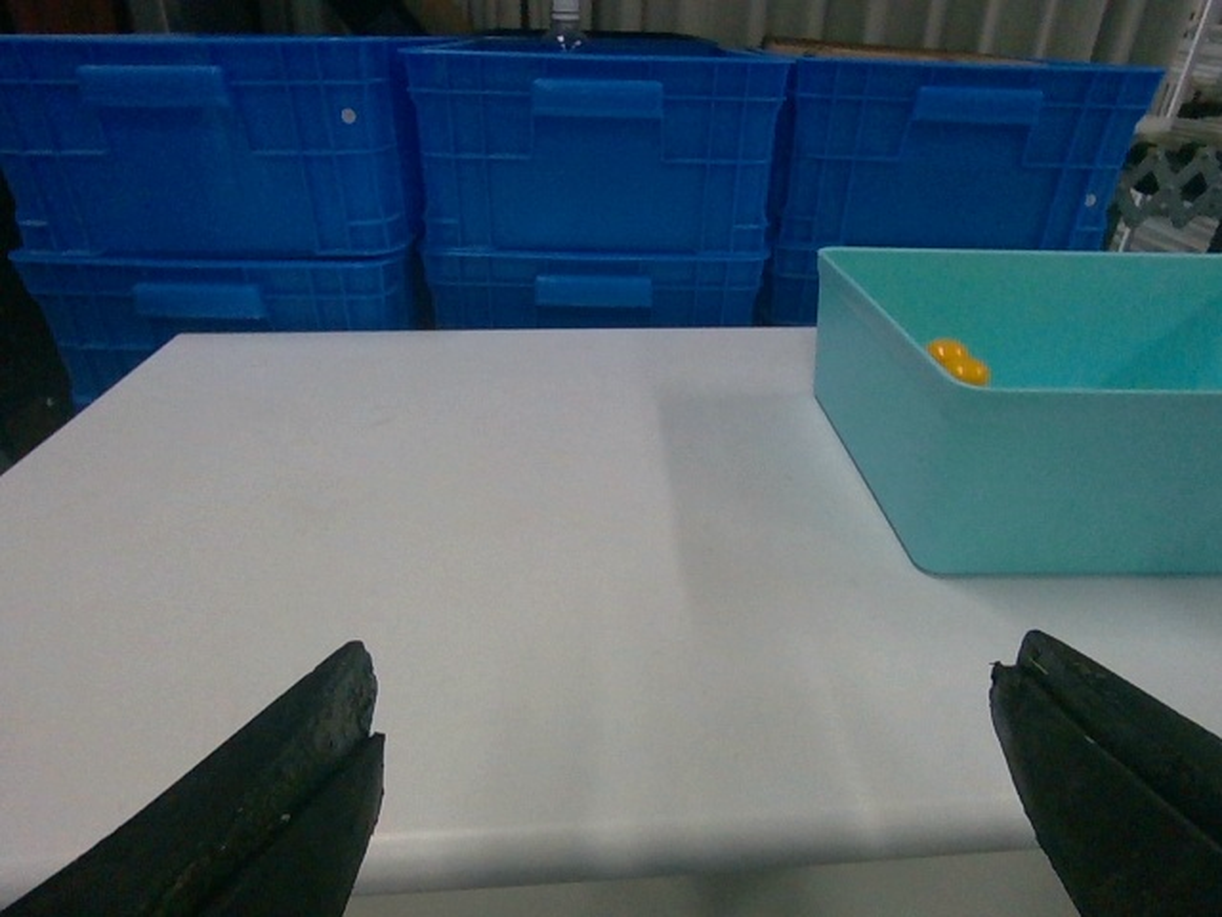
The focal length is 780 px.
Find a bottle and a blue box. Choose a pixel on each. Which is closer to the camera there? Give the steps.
Bottle: pixel (566, 33), depth ≈ 85.3 cm
Blue box: pixel (621, 144), depth ≈ 62.8 cm
Depths: 62.8 < 85.3
Answer: blue box
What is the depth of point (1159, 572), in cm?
36.5
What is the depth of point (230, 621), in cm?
33.5
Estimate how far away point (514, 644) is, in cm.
32.4
